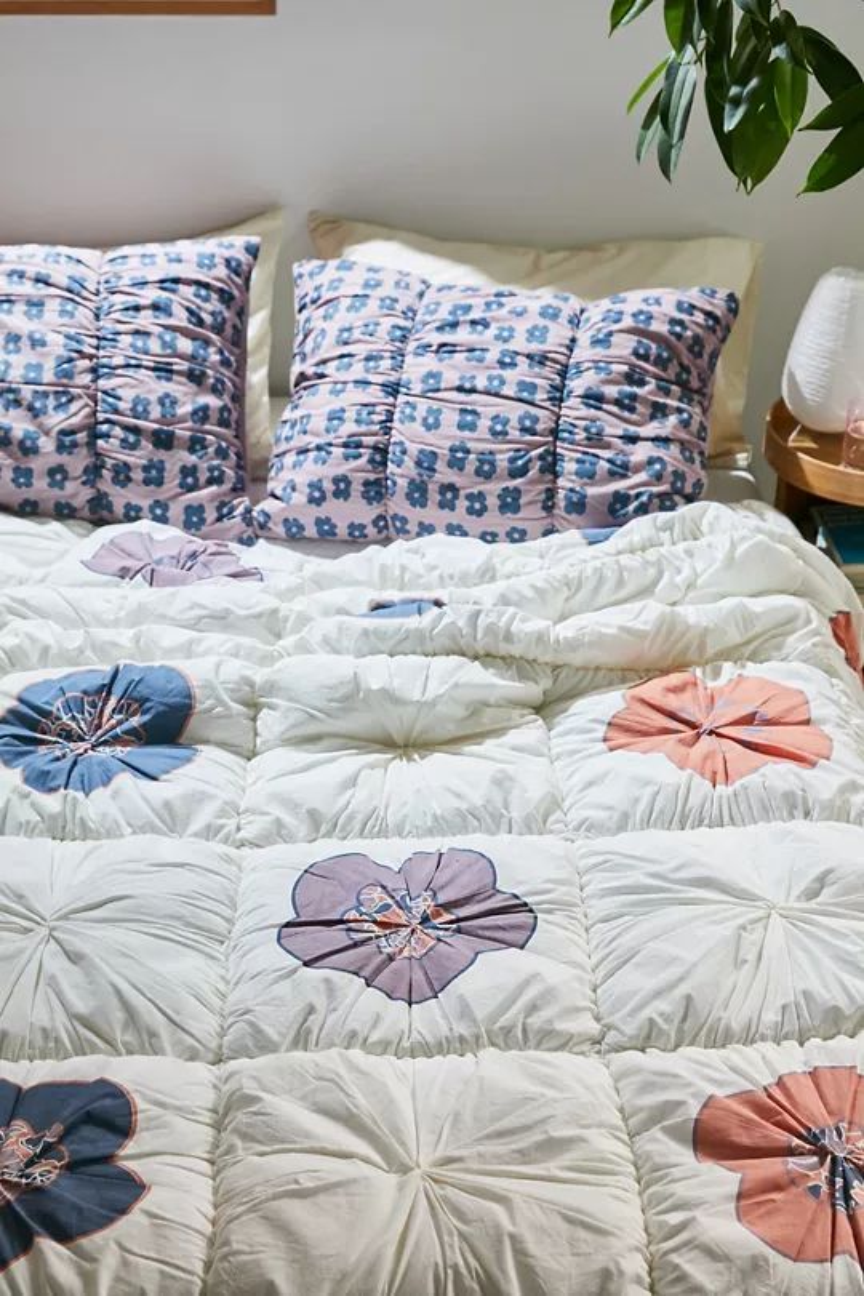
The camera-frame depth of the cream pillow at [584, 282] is 360 centimetres.
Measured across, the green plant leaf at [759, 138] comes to 7 centimetres.
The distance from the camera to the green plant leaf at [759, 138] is 279 centimetres.
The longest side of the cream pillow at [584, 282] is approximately 71 centimetres.
